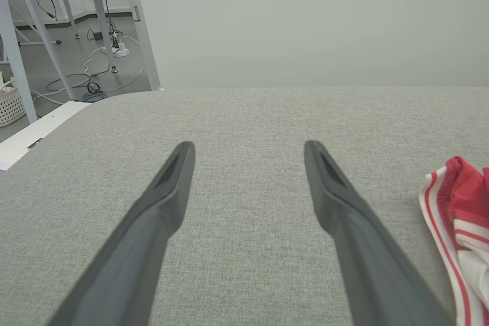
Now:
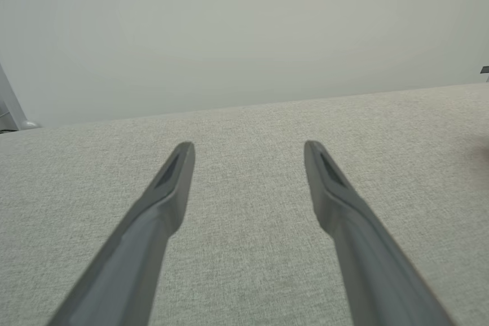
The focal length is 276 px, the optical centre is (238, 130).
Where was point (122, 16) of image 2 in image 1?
[249, 4]
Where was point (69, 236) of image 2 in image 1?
[237, 152]
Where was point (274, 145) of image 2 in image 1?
[386, 115]
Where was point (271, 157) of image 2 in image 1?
[384, 123]
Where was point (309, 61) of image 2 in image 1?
[415, 53]
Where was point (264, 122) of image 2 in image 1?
[376, 98]
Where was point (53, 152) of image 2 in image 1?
[208, 103]
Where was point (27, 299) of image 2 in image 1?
[219, 182]
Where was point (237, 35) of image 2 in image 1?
[347, 24]
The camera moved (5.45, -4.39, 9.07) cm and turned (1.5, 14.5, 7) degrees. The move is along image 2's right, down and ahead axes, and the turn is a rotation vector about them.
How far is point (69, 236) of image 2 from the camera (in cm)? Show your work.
Same point in image 1: (237, 152)
Lens distortion: small
With the camera's turn undone = (237, 152) rotated by (-1.5, -14.5, -7) degrees = (169, 164)
Shift in x = 169 - 69 = 100 px
Pixels from centre = 169 - 238 = -69 px
Depth = (focal length * move right - pixels from centre * move ahead) / shift = (276 * 5.45 - (-69) * 9.07) / 100 = (1504.2 - (-625.83)) / 100 = 2130.03 / 100 = 21.3 cm
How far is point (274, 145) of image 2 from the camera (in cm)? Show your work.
Same point in image 1: (386, 115)
Lens distortion: small
With the camera's turn undone = (386, 115) rotated by (-1.5, -14.5, -7) degrees = (303, 111)
Shift in y = 111 - 145 = -34 px
Pixels from centre = 111 - 130 = -19 px
Depth = (focal length * move down - pixels from centre * move ahead) / shift = (276 * (-4.39) - (-19) * 9.07) / (-34) = (-1211.64 - (-172.33)) / (-34) = -1039.31 / (-34) = 30.6 cm
